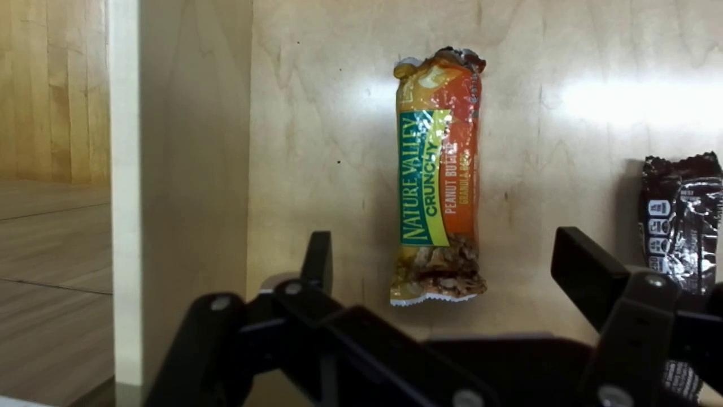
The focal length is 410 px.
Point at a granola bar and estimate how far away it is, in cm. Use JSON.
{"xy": [440, 175], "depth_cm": 19.7}
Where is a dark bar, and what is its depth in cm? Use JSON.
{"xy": [683, 226], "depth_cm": 18.3}
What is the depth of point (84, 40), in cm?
105.6
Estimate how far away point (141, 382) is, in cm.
17.1
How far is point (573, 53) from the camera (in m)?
0.205
